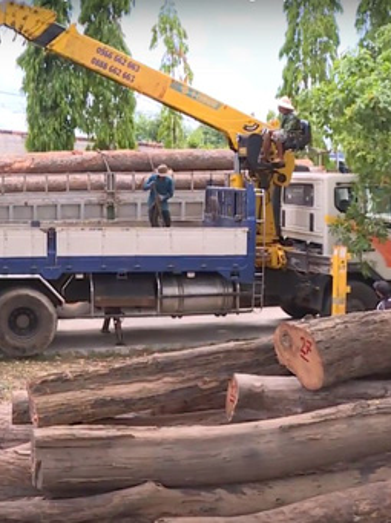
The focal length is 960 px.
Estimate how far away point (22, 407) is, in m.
5.711
